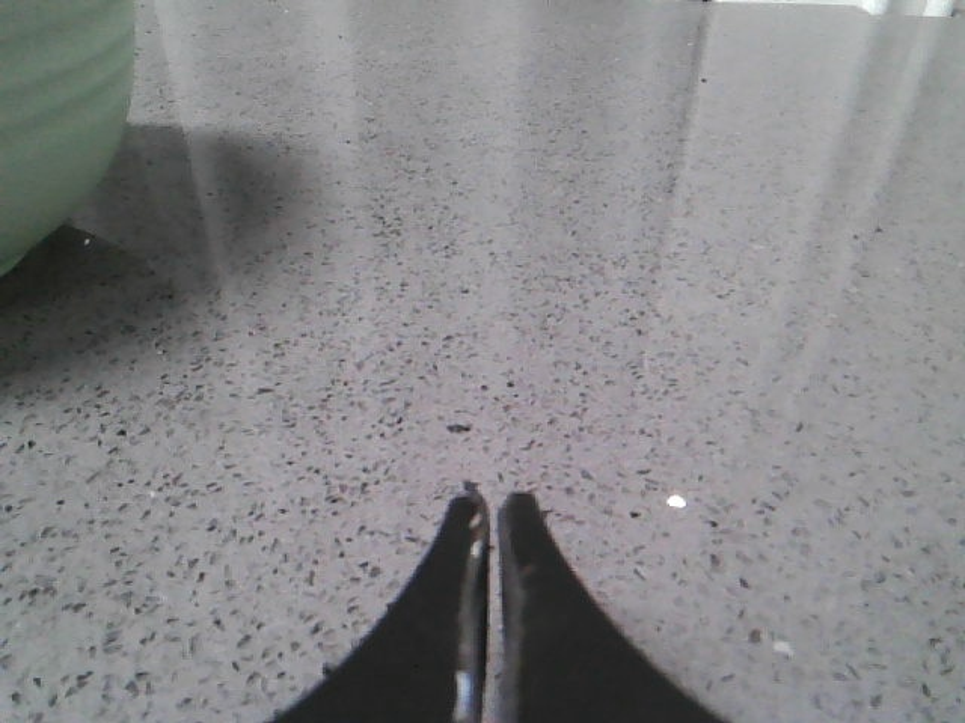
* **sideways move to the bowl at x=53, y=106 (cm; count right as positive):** -11
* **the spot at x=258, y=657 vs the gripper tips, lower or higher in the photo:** lower
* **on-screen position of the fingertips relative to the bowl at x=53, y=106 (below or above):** below
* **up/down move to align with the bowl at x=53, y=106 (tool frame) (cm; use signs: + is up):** 6
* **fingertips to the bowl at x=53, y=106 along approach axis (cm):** 10
